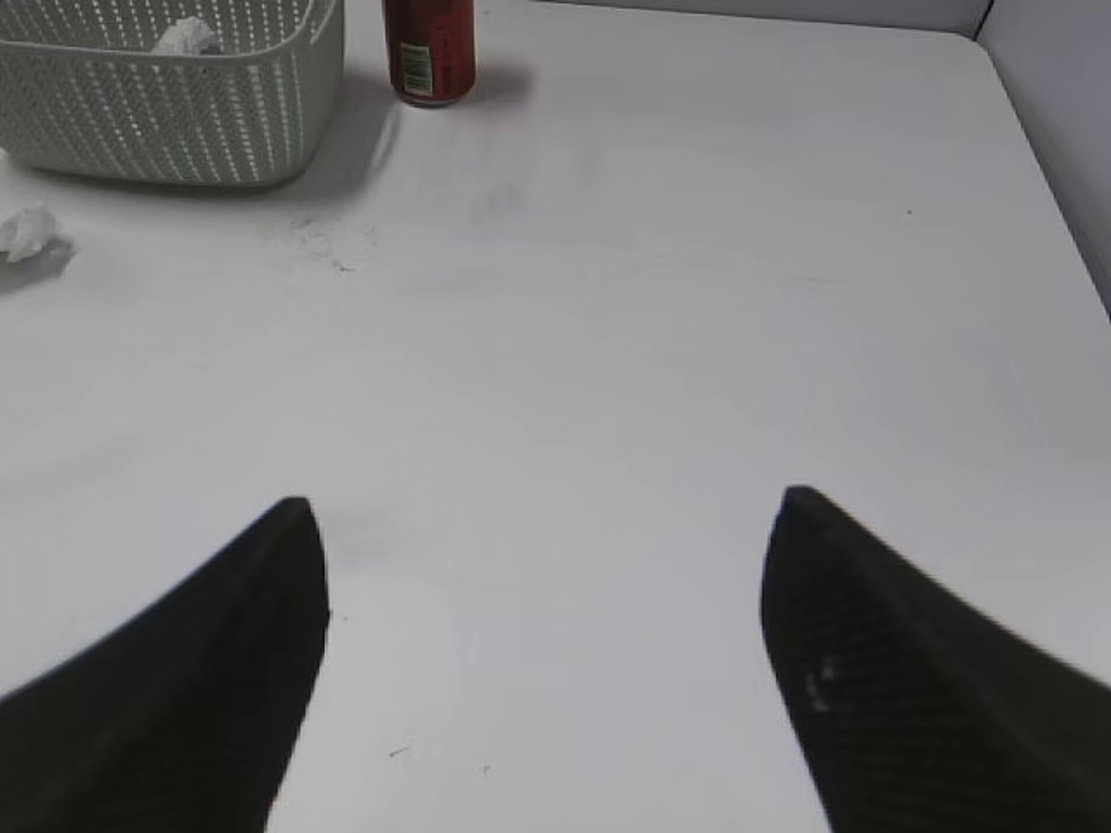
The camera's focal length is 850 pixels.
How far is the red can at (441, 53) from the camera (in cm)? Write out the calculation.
Actual span ~ 5.3 cm
Edge pixels: (387, 53), (474, 53)
Span in the image = 474 - 387 = 87 px
Depth = focal length * actual span / span in the image = 850 * 5.3 / 87 = 51.8 cm
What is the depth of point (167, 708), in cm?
7.3
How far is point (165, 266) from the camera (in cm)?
44.7
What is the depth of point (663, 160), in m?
0.521
